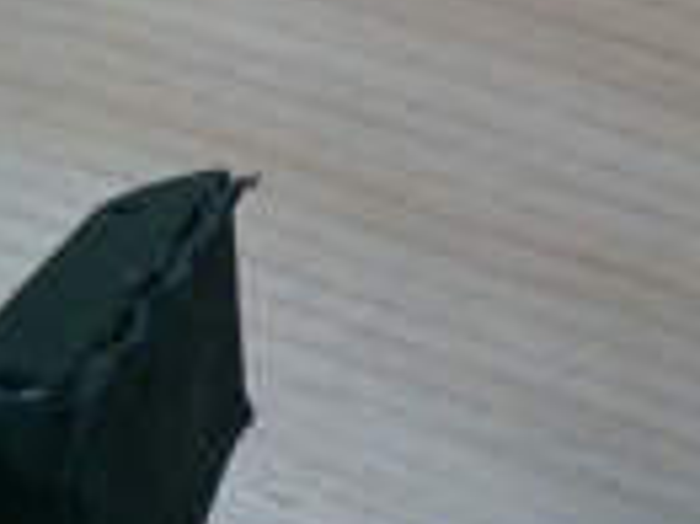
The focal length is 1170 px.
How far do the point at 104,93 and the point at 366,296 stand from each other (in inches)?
2.10

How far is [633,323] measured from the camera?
0.153 metres

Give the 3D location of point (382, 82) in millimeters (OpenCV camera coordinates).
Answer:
(5, -27, 177)

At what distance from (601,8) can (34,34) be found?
8.9 centimetres

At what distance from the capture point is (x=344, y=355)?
15.5 centimetres

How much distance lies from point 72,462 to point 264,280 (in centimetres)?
9.2

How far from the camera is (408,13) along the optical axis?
184 millimetres

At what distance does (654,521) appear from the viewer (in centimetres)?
14.0

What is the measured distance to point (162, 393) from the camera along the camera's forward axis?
0.085 m

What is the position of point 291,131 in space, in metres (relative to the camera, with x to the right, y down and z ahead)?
(-0.008, -0.020, 0.174)

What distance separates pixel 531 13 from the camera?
0.182 meters

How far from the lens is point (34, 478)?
0.231 ft

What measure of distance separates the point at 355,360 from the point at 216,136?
42 millimetres

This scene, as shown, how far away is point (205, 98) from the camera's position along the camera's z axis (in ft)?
0.583

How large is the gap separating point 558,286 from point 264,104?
5.3cm

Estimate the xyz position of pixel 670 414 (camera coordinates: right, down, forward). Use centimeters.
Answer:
(4.1, 2.0, 14.6)

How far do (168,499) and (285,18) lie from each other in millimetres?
112

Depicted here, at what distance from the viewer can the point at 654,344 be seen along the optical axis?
0.498 feet
